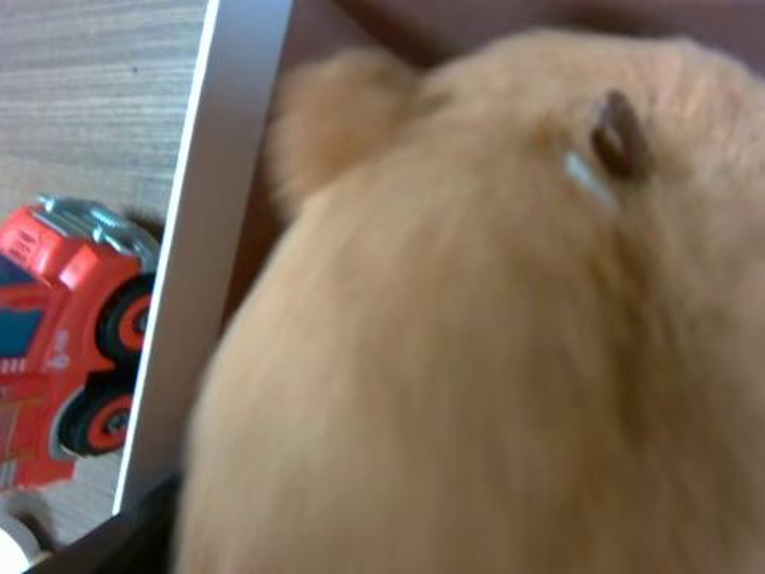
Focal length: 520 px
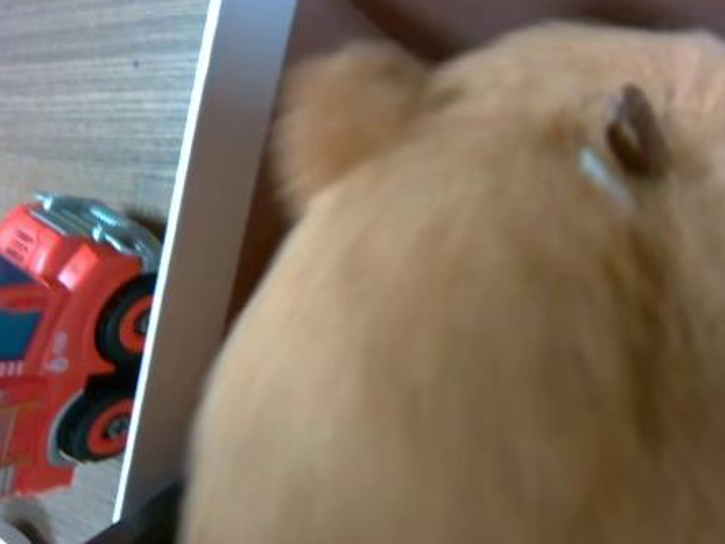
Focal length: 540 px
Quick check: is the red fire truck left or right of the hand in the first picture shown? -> left
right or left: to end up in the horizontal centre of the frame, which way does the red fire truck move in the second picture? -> right
